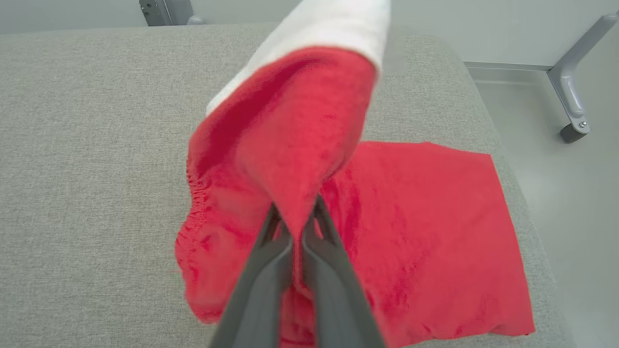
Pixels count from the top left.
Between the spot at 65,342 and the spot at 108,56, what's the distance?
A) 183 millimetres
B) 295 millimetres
B) 295 millimetres

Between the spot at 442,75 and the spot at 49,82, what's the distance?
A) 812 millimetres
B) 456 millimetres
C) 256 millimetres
B) 456 millimetres

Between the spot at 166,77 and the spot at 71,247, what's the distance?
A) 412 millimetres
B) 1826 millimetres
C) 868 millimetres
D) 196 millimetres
D) 196 millimetres

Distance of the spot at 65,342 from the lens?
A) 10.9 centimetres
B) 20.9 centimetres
B) 20.9 centimetres

